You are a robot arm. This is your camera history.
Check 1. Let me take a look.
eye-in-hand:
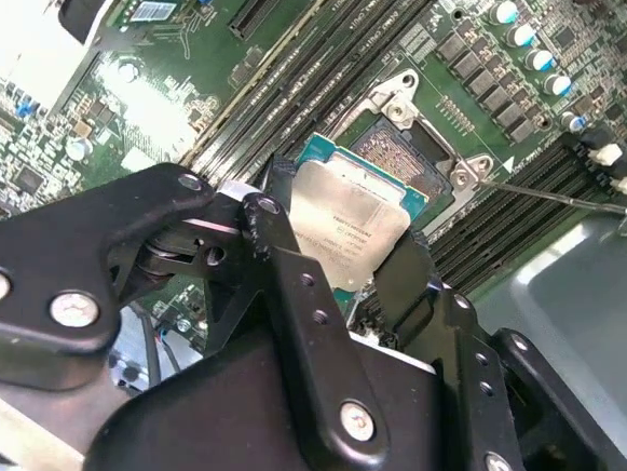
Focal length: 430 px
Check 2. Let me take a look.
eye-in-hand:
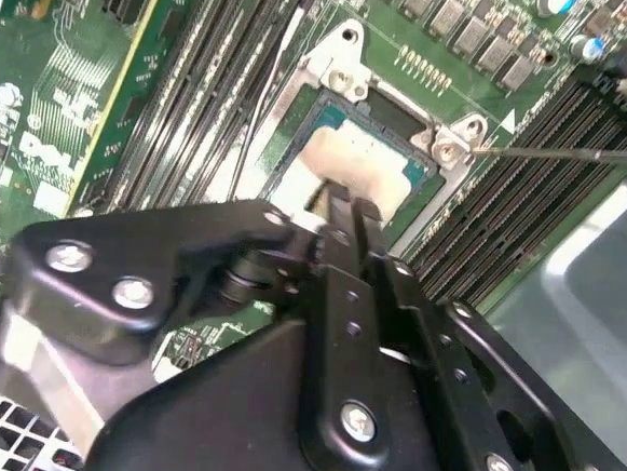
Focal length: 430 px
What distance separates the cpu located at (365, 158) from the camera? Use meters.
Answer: 0.157 m
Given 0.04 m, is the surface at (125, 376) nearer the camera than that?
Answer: no
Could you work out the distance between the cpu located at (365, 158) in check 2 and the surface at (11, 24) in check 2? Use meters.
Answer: 0.131 m
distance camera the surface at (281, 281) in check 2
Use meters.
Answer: 0.113 m
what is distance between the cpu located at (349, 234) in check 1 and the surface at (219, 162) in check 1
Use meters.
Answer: 0.089 m
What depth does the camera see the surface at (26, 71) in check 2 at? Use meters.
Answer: 0.152 m
